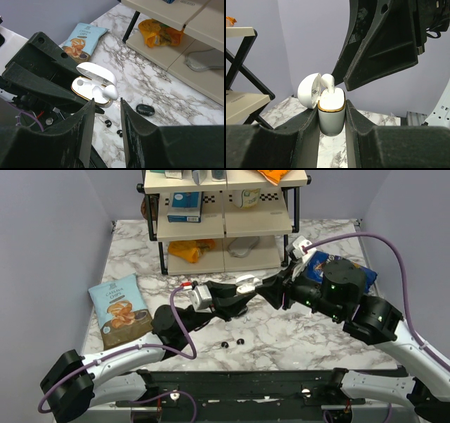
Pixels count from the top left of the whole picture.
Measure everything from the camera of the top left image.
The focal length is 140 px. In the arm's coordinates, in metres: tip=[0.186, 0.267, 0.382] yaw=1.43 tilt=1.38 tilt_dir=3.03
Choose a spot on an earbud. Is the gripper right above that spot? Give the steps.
Earbud: pixel (109, 91)
Spot straight below the gripper: (108, 104)
Error right in the picture ≈ 0.004 m
Error up in the picture ≈ 0.010 m
Picture right, in the arm's axes = (cos(yaw), sin(yaw)) = (cos(1.43), sin(1.43)) = (0.140, 0.990)
Picture up, in the arm's axes = (-sin(yaw), cos(yaw)) = (-0.990, 0.140)
Move = error right * picture right + error up * picture up = 0.004 * (0.140, 0.990) + 0.010 * (-0.990, 0.140) = (-0.009, 0.005) m
New position = tip + move = (0.186, 0.267) + (-0.009, 0.005) = (0.177, 0.272) m
Distance to move = sqrt((-0.009)^2 + 0.005^2) = 0.010 m
Lined up (within 0.02 m)? 0.010 < 0.02, so yes
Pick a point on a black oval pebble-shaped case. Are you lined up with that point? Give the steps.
Black oval pebble-shaped case: pixel (145, 109)
Spot straight below the gripper: (108, 104)
Error right in the picture ≈ 0.069 m
Error up in the picture ≈ 0.103 m, ignoring height (the point only appears below the landing spot because of the viewpoint)
Picture right, in the arm's axes = (cos(yaw), sin(yaw)) = (cos(1.43), sin(1.43)) = (0.140, 0.990)
Picture up, in the arm's axes = (-sin(yaw), cos(yaw)) = (-0.990, 0.140)
Move = error right * picture right + error up * picture up = 0.069 * (0.140, 0.990) + 0.103 * (-0.990, 0.140) = (-0.092, 0.083) m
New position = tip + move = (0.186, 0.267) + (-0.092, 0.083) = (0.094, 0.350) m
Distance to move = sqrt((-0.092)^2 + 0.083^2) = 0.124 m
Lined up (within 0.02 m)? 0.124 >= 0.02, so no
